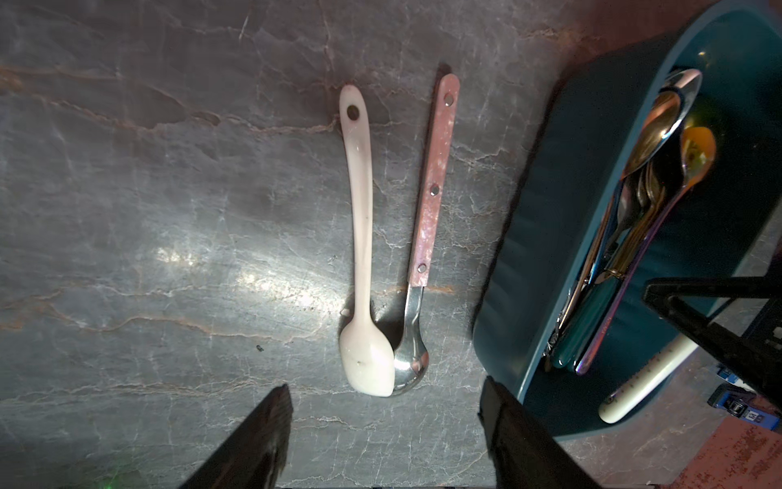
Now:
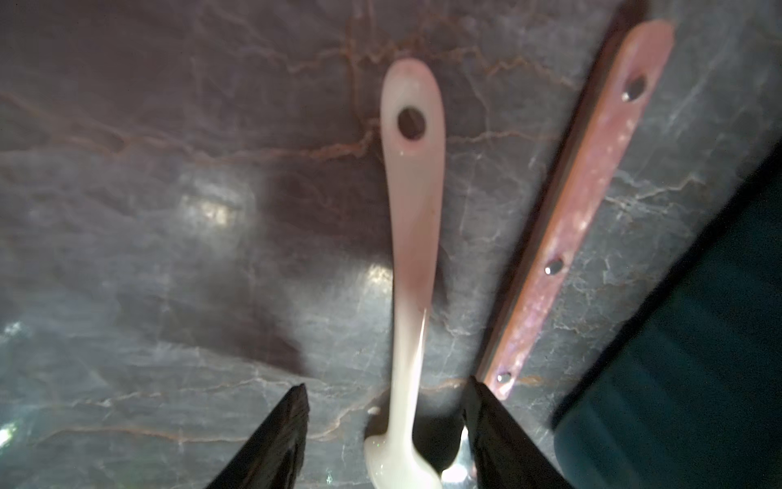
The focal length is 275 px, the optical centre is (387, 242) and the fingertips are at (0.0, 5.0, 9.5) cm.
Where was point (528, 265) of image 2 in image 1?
[422, 191]
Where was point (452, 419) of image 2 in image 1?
[400, 324]
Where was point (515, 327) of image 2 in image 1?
[421, 230]
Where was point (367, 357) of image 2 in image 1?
[338, 262]
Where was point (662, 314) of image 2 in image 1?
[509, 229]
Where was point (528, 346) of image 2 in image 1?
[431, 245]
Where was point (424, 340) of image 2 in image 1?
[372, 246]
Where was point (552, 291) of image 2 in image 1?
[437, 206]
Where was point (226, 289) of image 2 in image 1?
[257, 207]
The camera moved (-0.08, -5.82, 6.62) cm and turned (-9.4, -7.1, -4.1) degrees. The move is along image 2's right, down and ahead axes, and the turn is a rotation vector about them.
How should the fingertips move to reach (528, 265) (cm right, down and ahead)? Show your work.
Match in image 1: (422, 191)
Lens distortion: small
Corrected for the turn = (422, 191) rotated by (9.4, 7.1, 4.1) degrees = (465, 145)
Shift in y = 145 - 265 = -120 px
Pixels from centre = 145 - 242 = -97 px
Depth = (focal length · move down - pixels from centre · move ahead) / shift = (275 · (-5.82) - (-97) · 6.62) / (-120) = (-1600.5 - (-642.14)) / (-120) = -958.36 / (-120) = 8.0 cm
Right of the camera = (x - centre x) · depth / focal length = (528 - 387) · 8.0 / 275 = 4.1 cm
Down from the camera = (y - centre y) · depth / focal length = (265 - 242) · 8.0 / 275 = 0.7 cm
Offset = (right, down, depth) - fingertips = (4.1, 0.7, 8.0) - (0.0, 5.0, 9.5) = (4.1, -4.3, -1.5) cm
Is that point where the fingertips would close? no
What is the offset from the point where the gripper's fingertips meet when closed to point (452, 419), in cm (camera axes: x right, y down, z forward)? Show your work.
Match in image 1: (400, 324)
Lens distortion: small
Corrected for the turn = (400, 324) rotated by (9.4, 7.1, 4.1) degrees = (429, 279)
Shift in y = 279 - 419 = -140 px
Pixels from centre = 279 - 242 = 37 px
Depth = (focal length · move down - pixels from centre · move ahead) / shift = (275 · (-5.82) - 37 · 6.62) / (-140) = (-1600.5 - 244.94) / (-140) = -1845.44 / (-140) = 13.2 cm
Right of the camera ≈ 3.1 cm
Down from the camera ≈ 8.0 cm
Offset = (right, down, depth) - fingertips = (3.1, 8.0, 13.2) - (0.0, 5.0, 9.5) = (3.1, 3.0, 3.7) cm
Is that point where the fingertips would close? no
